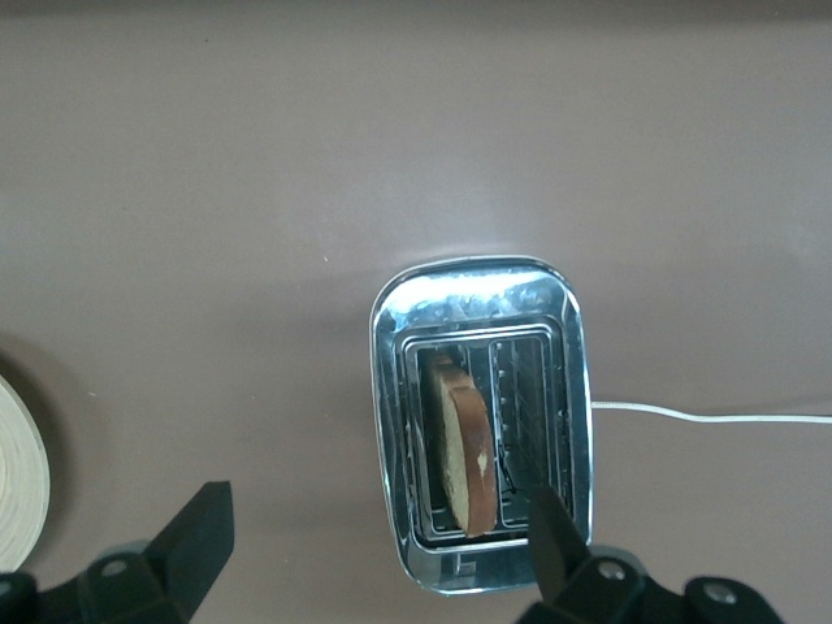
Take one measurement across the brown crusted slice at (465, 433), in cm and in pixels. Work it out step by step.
True size ≈ 11.2 cm
Edges: (459, 367), (475, 536)
Apparent size = √((475 - 459)² + (536 - 367)²) = 170 px
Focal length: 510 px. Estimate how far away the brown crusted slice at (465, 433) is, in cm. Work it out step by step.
Depth = focal length × true size / apparent size = 510 × 11.2 / 170 = 33.6 cm
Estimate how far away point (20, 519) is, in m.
0.522
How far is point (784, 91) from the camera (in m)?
0.515
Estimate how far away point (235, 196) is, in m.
0.519
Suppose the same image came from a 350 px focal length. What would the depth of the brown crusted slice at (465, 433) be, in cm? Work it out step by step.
Depth = focal length × true size / apparent size = 350 × 11.2 / 170 = 23.1 cm
